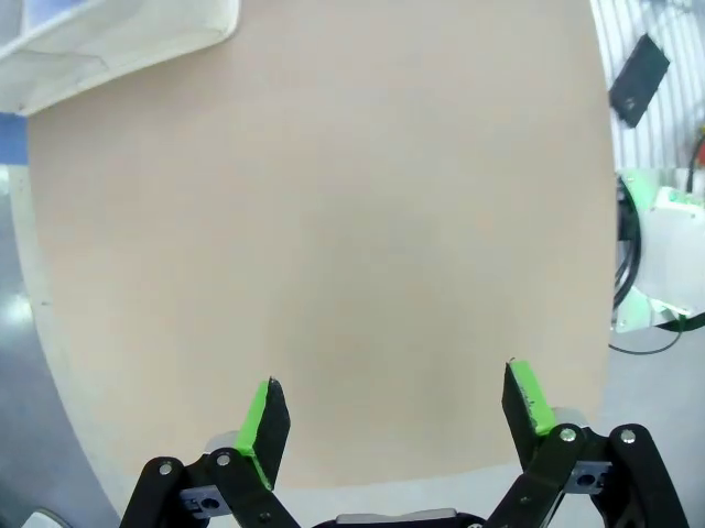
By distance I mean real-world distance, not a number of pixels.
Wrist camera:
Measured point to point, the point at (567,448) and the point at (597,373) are 36.6 centimeters apart.
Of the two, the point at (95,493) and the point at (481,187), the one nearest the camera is the point at (481,187).
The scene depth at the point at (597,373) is 36.8 centimeters.
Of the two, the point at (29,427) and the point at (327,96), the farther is the point at (29,427).
